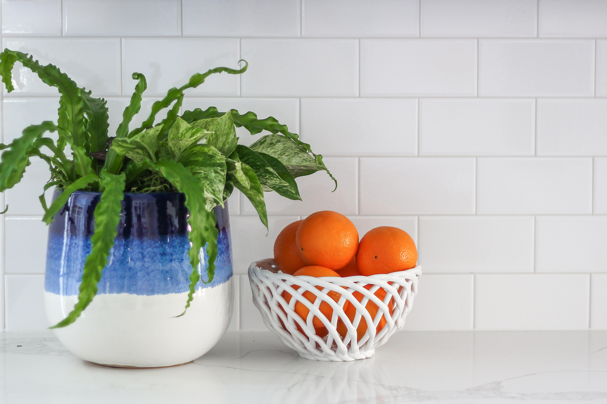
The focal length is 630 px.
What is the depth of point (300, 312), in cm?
81.4
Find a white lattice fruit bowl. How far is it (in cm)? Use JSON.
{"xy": [343, 286], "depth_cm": 80.1}
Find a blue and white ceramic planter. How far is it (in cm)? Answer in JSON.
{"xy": [137, 284], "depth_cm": 76.1}
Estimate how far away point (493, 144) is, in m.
1.024
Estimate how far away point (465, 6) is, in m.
1.013
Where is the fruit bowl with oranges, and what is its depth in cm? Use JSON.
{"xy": [335, 287], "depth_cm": 78.8}
